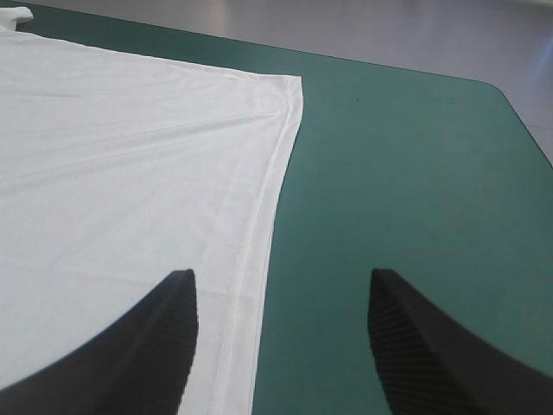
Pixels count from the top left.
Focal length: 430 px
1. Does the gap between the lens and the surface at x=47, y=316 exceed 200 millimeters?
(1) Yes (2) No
1
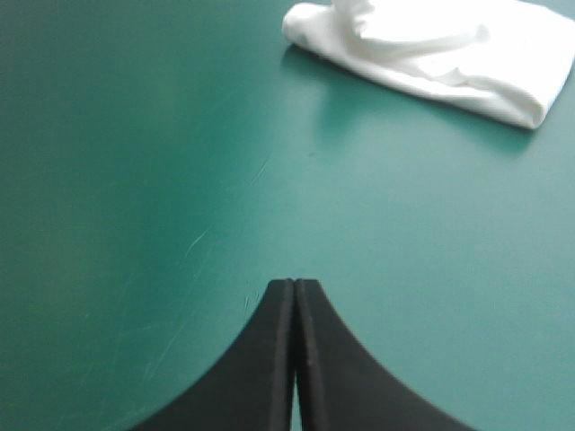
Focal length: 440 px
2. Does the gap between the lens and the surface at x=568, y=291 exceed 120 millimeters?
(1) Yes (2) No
1
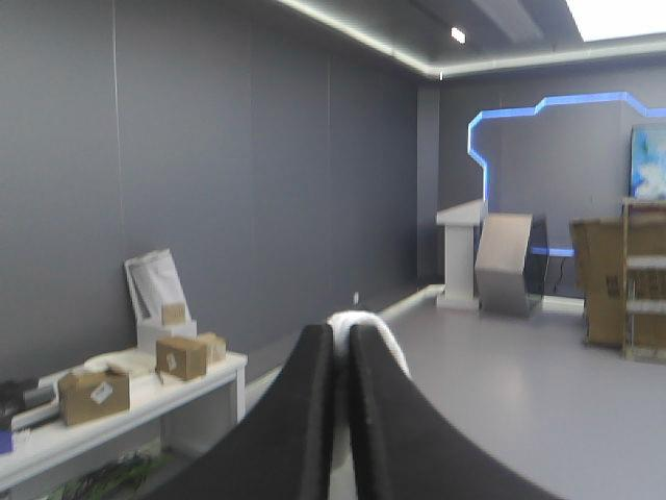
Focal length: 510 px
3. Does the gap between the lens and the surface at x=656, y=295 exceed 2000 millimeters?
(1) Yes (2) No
1
